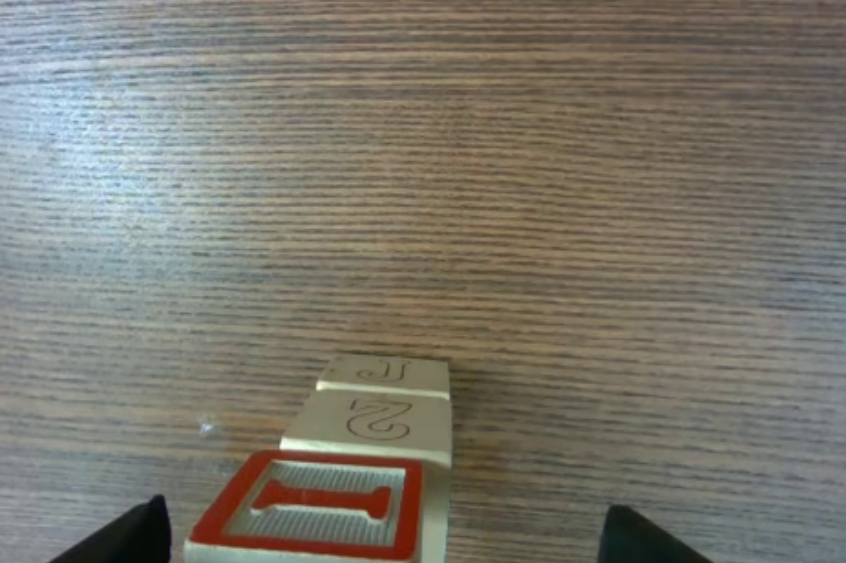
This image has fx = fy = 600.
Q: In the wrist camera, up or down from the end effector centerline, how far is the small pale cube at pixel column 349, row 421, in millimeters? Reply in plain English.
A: That's 6 mm up, gripper frame.
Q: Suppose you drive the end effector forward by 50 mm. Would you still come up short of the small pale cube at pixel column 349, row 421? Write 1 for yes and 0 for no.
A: 0
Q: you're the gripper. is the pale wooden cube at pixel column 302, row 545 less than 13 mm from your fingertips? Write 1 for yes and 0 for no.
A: 0
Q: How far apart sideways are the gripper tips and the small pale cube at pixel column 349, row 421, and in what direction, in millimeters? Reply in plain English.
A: Close to 6 mm left.
